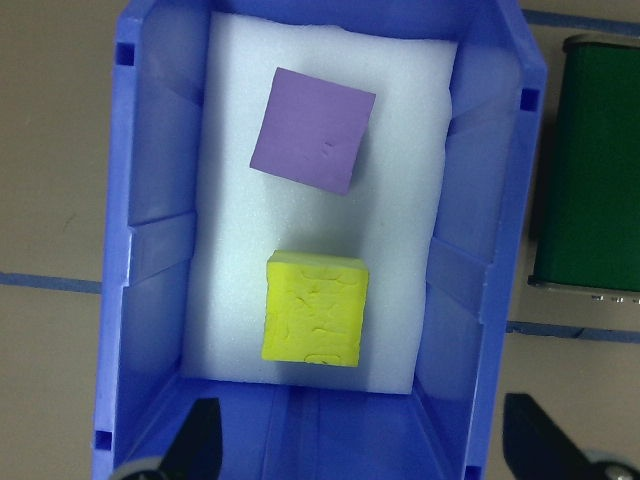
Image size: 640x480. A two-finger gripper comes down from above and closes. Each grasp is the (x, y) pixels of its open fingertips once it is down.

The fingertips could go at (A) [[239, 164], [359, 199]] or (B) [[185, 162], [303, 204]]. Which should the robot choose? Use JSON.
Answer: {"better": "A", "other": "slips"}

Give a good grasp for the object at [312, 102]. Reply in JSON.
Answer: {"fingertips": [[251, 119], [372, 155]]}

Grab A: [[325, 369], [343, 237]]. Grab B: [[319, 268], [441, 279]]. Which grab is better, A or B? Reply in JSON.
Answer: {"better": "A", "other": "finger_hits_object"}

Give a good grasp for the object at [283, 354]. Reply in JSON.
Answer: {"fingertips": [[253, 298], [375, 306]]}

